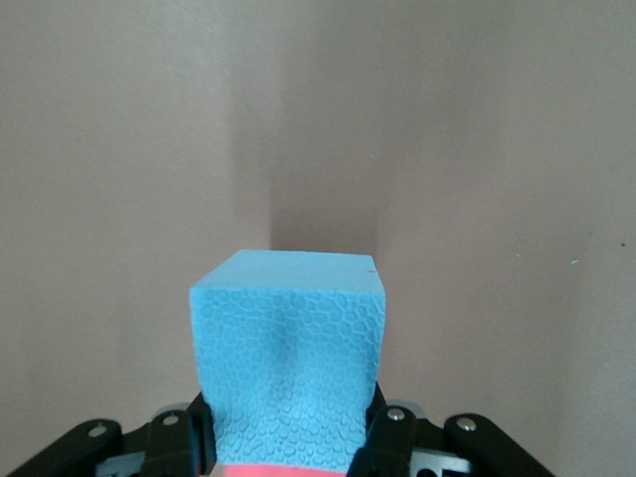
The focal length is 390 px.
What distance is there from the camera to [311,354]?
11.3cm

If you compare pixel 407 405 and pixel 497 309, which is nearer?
pixel 407 405

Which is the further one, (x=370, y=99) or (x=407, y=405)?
(x=370, y=99)

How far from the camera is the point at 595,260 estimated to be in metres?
0.23

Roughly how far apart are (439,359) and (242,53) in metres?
0.21

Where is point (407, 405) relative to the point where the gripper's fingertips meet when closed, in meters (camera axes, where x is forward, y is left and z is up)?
(-0.039, -0.039, 0.006)

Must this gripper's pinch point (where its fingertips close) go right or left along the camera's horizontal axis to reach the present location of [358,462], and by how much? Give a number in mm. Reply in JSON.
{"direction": "right", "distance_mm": 19}

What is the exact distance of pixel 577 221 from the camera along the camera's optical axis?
0.22 meters

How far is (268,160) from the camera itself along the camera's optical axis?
214mm

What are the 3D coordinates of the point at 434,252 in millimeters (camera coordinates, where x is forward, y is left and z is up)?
(229, -68, -8)

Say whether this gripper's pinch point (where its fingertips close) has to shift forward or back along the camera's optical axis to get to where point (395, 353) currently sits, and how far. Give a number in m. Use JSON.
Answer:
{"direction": "forward", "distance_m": 0.075}

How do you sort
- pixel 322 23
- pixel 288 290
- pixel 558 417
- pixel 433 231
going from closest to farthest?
pixel 288 290 < pixel 322 23 < pixel 433 231 < pixel 558 417

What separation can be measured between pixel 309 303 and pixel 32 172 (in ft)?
0.62

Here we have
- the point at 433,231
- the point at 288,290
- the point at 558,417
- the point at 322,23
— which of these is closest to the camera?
the point at 288,290

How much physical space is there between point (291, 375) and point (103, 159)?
0.549ft

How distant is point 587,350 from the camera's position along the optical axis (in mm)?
242

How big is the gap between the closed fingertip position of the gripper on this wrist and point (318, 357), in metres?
0.06

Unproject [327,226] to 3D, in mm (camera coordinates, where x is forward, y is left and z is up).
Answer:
(222, -4, 8)

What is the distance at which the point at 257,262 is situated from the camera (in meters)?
0.15

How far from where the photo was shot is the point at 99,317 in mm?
223

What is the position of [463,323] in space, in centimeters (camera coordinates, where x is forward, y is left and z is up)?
(23.9, -8.9, -5.2)

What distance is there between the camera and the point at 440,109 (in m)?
0.21

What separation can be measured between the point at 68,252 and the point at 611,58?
1.041ft

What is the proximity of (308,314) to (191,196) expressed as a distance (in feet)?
0.43

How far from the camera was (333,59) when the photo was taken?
8.06 inches

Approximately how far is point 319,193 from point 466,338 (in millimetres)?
130

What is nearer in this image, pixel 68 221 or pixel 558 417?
pixel 68 221
